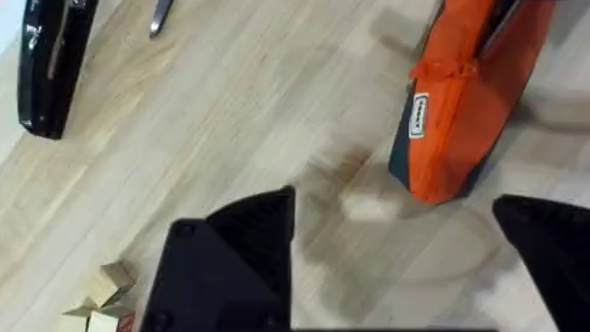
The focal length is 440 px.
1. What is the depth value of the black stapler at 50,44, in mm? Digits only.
465
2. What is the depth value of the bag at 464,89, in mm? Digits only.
318
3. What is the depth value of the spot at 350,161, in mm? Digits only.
424
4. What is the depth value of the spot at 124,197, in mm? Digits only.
471
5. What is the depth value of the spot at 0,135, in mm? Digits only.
513
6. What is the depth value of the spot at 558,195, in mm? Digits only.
383
